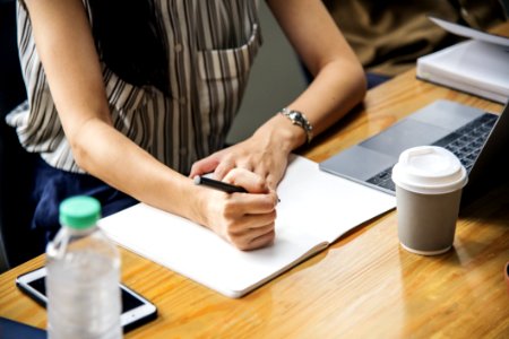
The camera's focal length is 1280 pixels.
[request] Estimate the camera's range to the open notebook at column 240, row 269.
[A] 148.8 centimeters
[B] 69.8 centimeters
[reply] A
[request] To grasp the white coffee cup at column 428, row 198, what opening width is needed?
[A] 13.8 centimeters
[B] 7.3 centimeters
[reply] B
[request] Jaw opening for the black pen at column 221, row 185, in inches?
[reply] 0.4 inches
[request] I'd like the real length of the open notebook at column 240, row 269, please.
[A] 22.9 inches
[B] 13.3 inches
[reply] B
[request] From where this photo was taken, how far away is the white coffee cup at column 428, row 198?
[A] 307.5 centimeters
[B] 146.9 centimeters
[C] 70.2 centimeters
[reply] B
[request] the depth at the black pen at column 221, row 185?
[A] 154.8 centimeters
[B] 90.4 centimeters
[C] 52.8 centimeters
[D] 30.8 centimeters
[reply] A
